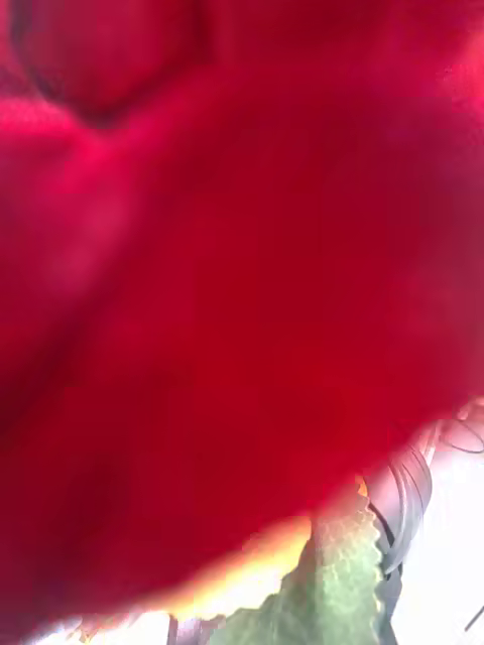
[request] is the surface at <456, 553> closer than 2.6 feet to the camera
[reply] No
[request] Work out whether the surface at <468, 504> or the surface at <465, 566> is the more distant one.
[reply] The surface at <468, 504>
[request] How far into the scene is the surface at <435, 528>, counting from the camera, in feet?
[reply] 5.2 feet
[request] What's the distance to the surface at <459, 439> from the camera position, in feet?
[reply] 7.1 feet
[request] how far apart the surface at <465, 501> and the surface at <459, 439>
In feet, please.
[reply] 1.7 feet
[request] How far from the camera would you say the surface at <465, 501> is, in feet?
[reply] 5.7 feet
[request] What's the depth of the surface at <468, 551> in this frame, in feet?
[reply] 4.9 feet
